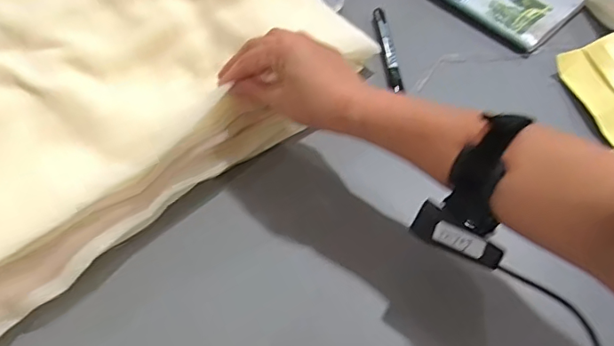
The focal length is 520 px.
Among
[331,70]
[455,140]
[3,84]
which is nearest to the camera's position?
[455,140]

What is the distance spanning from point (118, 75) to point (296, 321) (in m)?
0.280

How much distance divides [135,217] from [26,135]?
117mm

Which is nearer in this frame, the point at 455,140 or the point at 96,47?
the point at 455,140

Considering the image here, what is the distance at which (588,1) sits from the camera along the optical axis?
62.8 centimetres

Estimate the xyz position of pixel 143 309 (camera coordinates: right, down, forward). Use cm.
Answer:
(-12.7, 11.0, 43.8)

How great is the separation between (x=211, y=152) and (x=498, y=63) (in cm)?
33.2

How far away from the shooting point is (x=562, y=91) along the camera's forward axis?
555 mm

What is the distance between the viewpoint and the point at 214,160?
0.499 m

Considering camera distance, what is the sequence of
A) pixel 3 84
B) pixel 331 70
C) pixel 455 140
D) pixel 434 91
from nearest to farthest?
pixel 455 140
pixel 331 70
pixel 3 84
pixel 434 91

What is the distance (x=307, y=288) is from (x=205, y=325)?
0.086 m

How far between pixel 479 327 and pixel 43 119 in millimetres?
413

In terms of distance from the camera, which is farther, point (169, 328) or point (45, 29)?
point (45, 29)

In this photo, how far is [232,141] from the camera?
1.642ft

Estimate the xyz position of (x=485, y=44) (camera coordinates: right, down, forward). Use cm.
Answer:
(21.1, -14.9, 58.9)

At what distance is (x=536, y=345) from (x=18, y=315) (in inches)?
16.09

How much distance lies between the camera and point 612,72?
54.6cm

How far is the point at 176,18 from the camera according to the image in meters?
0.539

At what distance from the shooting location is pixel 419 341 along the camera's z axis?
416 millimetres

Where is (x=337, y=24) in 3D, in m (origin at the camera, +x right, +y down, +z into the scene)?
(0.038, -0.163, 0.584)

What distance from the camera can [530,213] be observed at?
333mm

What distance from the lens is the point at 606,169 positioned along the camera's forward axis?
0.978 ft
